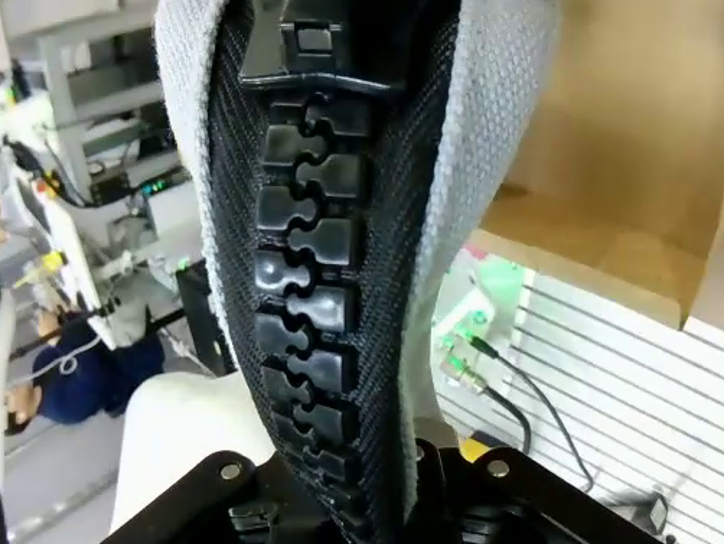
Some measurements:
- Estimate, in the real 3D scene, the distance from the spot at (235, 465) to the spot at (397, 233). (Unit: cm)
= 6.6
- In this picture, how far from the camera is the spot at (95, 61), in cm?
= 171.8
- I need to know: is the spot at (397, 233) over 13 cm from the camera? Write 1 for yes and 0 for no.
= 0
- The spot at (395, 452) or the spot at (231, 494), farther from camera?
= spot at (231, 494)
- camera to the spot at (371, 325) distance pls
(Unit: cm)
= 6.6
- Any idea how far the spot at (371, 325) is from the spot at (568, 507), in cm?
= 5.8
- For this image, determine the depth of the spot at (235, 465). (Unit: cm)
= 10.2
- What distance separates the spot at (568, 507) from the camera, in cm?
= 8.8
